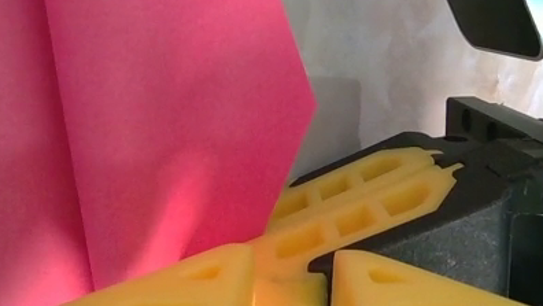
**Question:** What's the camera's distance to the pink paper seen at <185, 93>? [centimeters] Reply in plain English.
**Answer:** The camera is 10.9 cm from the pink paper seen at <185, 93>.

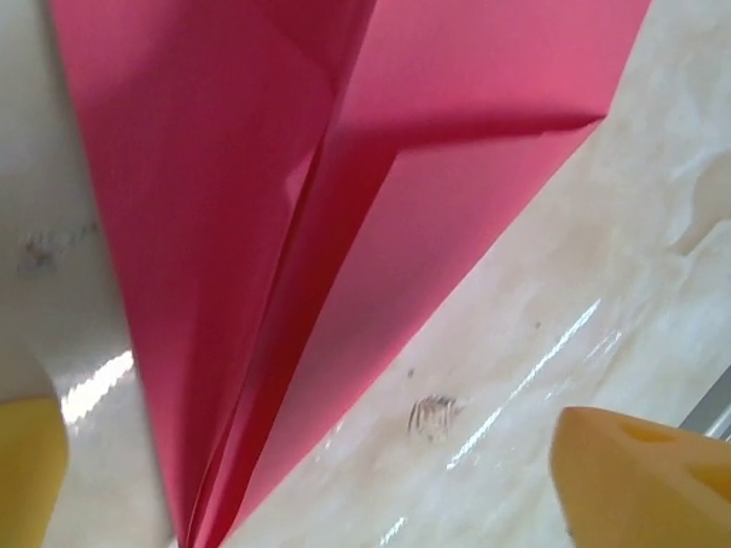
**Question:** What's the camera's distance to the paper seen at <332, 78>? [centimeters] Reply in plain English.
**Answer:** The camera is 9.6 cm from the paper.

